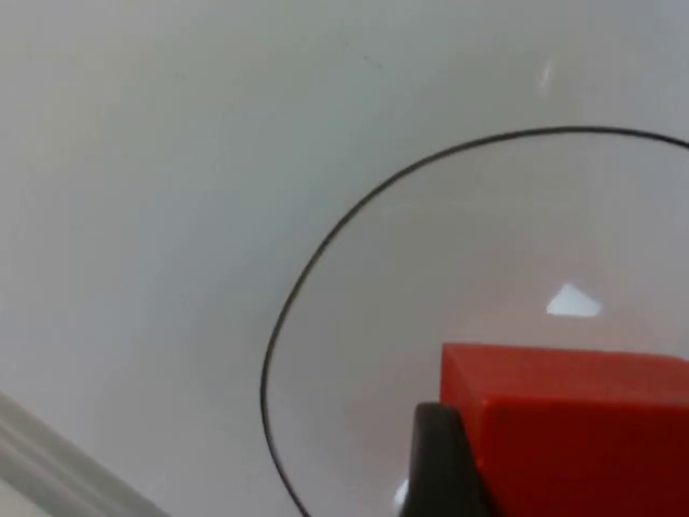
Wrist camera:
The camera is 0.148 meters above the tabletop.
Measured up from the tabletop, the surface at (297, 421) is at 0.000 meters.
